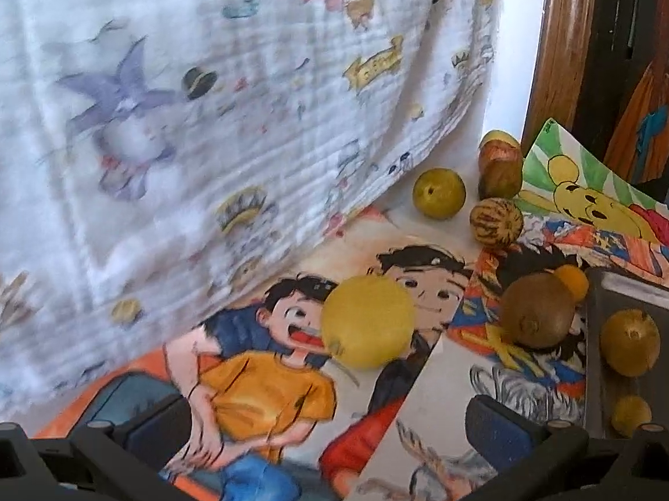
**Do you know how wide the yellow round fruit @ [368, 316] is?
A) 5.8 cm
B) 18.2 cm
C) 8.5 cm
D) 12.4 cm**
A

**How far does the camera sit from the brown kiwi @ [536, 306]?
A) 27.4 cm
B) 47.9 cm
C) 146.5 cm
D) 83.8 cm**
A

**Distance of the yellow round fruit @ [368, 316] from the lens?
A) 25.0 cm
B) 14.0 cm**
A

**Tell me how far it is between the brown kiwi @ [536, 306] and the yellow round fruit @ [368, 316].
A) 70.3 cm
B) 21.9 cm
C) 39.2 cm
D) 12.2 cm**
D

